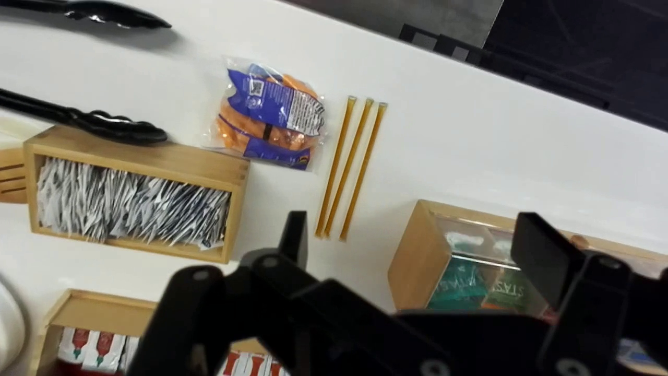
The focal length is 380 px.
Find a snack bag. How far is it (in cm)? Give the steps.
Position in the image: (267, 126)
Endpoints: (221, 101), (322, 131)
Apparent size = sqrt((322 - 221)**2 + (131 - 101)**2) = 105 px
Actual size ~ 9.6 cm
Distance from the camera = focal length * actual size / apparent size = 380 * 9.6 / 105 = 34.7 cm
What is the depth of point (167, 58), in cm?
34.1
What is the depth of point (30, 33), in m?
0.325
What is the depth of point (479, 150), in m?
0.404
